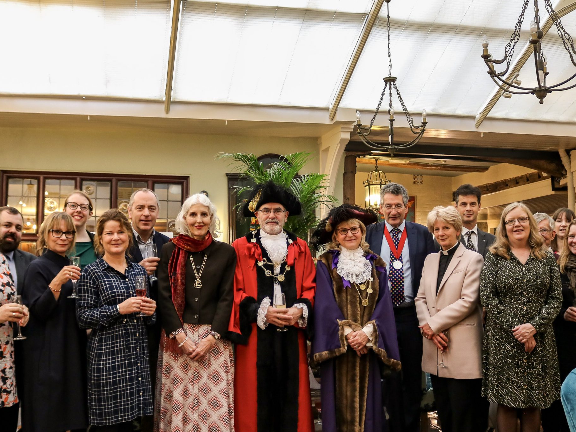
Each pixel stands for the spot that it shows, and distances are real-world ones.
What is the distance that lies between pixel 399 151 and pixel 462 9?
8.63ft

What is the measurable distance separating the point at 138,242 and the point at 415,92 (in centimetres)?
517

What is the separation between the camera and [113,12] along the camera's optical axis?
6.24 meters

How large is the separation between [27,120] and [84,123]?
28.1 inches

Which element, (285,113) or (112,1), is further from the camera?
(285,113)

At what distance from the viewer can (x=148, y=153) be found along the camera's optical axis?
308 inches

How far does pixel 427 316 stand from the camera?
11.2 feet

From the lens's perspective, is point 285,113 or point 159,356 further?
point 285,113

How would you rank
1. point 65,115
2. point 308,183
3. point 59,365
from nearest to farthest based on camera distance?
point 59,365
point 308,183
point 65,115

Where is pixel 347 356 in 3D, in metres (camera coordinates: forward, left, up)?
(3.23, -0.35, -0.82)

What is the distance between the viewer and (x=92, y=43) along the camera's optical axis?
6442 millimetres

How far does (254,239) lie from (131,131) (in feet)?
16.6

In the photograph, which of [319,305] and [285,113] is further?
[285,113]

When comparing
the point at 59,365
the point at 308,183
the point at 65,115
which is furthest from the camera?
the point at 65,115

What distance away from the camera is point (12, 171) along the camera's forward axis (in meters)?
7.52

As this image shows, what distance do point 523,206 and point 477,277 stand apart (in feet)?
1.65

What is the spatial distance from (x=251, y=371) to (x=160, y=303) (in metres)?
0.65

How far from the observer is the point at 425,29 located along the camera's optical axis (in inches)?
271

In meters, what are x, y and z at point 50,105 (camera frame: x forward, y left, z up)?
(6.85, 2.97, 1.39)

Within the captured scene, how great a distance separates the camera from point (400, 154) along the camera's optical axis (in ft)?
28.4

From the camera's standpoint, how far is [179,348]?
3015 millimetres

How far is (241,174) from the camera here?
802 centimetres

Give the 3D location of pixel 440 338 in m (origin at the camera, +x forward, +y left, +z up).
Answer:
(3.34, -0.92, -0.74)
